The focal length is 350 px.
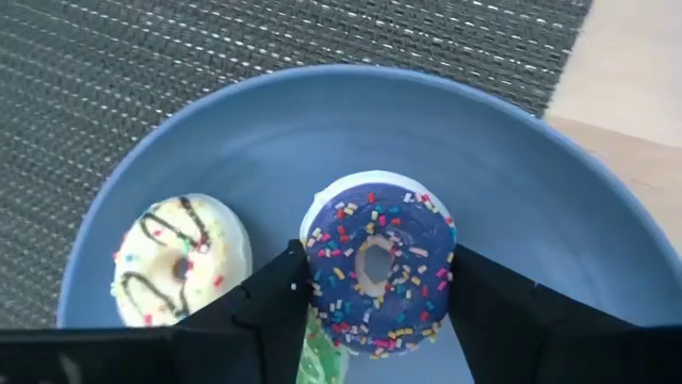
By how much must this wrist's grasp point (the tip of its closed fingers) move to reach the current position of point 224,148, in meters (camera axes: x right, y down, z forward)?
(-0.049, -0.033, 0.002)

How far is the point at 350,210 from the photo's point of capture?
8.8 cm

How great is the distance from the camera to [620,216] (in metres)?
0.093

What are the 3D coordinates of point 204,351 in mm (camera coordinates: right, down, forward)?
(-17, 19, 41)

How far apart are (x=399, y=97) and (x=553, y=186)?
0.168 ft

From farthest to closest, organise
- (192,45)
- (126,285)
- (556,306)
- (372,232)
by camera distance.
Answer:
(192,45) > (126,285) > (372,232) > (556,306)

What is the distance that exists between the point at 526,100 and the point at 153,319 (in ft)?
0.449

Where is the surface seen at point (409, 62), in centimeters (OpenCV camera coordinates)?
(2.3, -4.5, 11.8)

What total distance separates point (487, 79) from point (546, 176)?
0.124ft

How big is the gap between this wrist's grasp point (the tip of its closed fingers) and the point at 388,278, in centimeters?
2.0

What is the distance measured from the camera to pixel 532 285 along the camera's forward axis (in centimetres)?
7.4

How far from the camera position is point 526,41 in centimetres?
11.1

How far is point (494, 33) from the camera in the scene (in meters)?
0.112

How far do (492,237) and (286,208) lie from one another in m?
0.069

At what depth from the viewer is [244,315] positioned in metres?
0.062

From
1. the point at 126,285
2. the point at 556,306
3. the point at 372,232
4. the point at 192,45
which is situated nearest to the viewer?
the point at 556,306

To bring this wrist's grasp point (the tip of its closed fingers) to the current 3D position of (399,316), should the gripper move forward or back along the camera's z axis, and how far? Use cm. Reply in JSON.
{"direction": "back", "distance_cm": 2.1}

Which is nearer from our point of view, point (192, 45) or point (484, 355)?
point (484, 355)

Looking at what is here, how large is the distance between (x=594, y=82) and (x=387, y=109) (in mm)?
68

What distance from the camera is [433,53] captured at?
4.59 inches

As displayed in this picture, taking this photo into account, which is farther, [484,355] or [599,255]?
[599,255]

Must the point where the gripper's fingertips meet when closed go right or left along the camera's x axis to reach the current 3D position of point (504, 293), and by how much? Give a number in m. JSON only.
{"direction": "right", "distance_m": 0.023}

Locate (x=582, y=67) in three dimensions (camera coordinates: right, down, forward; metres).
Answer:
(0.076, -0.040, 0.108)

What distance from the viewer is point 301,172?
0.381 ft

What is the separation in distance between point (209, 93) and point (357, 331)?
0.103 m

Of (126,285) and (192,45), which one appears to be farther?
(192,45)

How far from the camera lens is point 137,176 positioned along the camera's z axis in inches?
4.39
